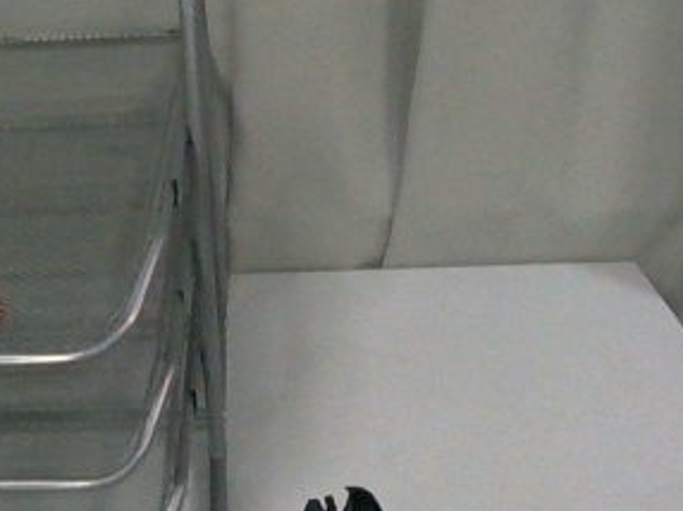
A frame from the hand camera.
estimated depth of point x=158, y=402 = 379 millimetres
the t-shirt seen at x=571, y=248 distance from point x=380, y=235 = No t-shirt in this image
Euclidean distance the rack seen at x=194, y=199 to point x=469, y=120 = 260 millimetres
